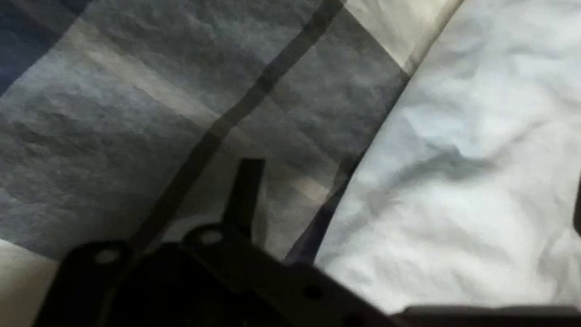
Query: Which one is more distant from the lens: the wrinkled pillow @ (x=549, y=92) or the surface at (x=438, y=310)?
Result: wrinkled pillow @ (x=549, y=92)
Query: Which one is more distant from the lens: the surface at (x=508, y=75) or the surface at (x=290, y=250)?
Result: surface at (x=290, y=250)
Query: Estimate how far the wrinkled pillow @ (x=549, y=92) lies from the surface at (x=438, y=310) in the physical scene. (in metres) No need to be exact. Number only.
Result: 0.17
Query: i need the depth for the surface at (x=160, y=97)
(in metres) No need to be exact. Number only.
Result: 0.23
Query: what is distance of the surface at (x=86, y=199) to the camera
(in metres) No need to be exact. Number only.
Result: 0.23
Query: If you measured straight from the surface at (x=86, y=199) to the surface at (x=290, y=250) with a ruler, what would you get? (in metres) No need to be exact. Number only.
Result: 0.12
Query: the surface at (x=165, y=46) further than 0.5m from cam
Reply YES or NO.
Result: NO
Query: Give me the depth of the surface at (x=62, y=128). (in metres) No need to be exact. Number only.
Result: 0.22
